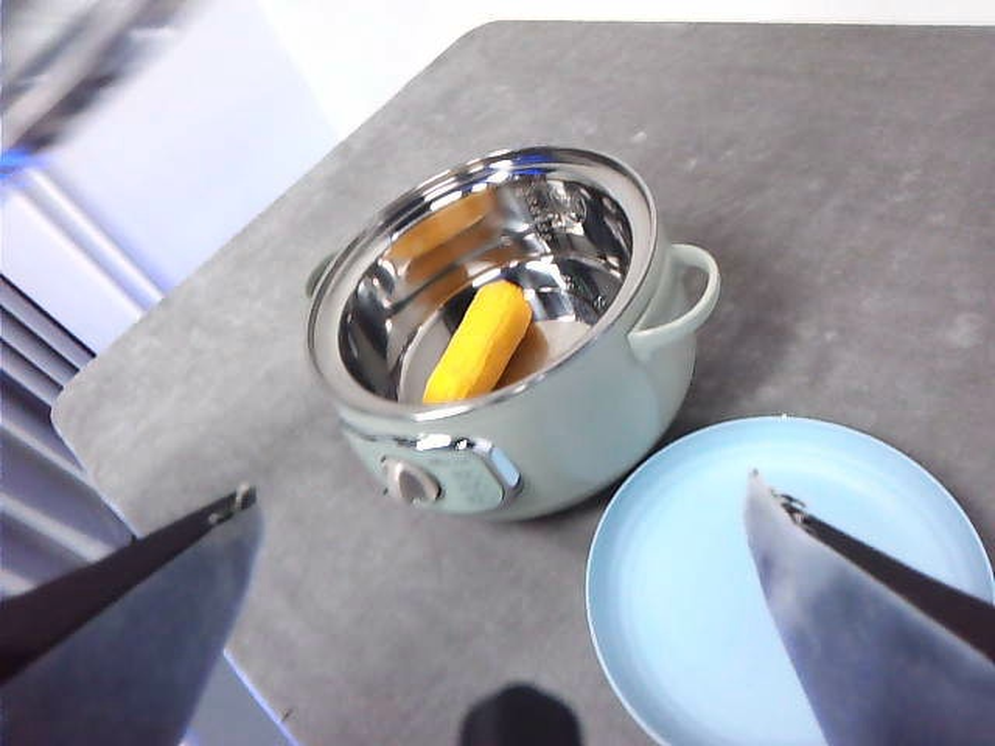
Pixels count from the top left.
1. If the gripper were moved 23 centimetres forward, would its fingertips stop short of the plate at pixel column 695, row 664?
no
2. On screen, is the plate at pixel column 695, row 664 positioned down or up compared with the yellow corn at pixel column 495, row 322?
down
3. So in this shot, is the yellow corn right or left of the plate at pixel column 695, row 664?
left
